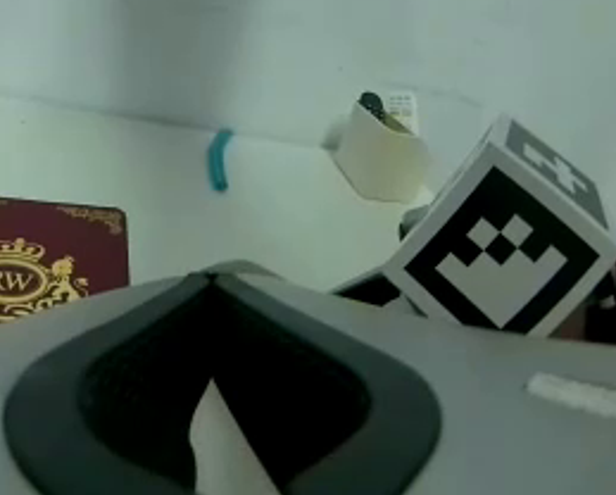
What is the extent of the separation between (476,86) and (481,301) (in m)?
0.65

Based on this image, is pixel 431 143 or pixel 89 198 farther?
pixel 431 143

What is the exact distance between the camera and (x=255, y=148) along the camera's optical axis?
1.692ft

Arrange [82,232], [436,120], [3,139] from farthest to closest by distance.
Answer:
1. [436,120]
2. [3,139]
3. [82,232]

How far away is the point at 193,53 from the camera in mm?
424

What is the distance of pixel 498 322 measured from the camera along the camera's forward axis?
0.14 metres

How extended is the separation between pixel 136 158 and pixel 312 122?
295mm

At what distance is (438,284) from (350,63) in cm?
47.4

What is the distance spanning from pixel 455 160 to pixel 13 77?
81.8cm

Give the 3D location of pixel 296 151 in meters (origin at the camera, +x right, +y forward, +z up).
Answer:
(-0.015, 0.557, 0.148)

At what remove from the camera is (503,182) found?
0.415 ft

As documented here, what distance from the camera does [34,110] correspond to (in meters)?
0.36

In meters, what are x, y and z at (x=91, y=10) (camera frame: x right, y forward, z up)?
(-0.274, 0.332, 0.294)

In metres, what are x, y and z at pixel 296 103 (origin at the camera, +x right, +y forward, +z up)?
(-0.012, 0.531, 0.219)

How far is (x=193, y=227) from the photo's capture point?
1.133ft

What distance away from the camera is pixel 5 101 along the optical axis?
1.148 ft

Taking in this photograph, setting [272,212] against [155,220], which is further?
[272,212]

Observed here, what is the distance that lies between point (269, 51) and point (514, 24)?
496 millimetres

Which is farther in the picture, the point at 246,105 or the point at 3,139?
the point at 246,105

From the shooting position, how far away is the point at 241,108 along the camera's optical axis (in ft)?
1.66

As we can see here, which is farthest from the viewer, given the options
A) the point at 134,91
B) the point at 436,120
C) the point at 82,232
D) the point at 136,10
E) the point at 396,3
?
the point at 436,120

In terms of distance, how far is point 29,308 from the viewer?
0.17 m

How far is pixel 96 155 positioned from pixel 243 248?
0.674 feet
